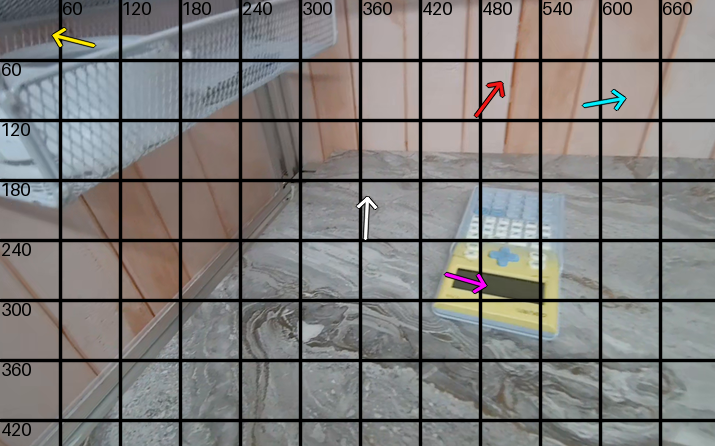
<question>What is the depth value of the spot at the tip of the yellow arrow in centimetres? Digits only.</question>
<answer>26.5</answer>
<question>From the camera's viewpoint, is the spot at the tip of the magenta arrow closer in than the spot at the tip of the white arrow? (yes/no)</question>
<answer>Yes.</answer>
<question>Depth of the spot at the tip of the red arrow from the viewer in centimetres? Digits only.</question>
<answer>42.6</answer>
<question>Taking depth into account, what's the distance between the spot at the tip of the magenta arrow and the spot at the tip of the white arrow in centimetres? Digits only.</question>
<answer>18.2</answer>
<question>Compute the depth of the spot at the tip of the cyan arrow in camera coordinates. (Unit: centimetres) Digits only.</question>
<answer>39.1</answer>
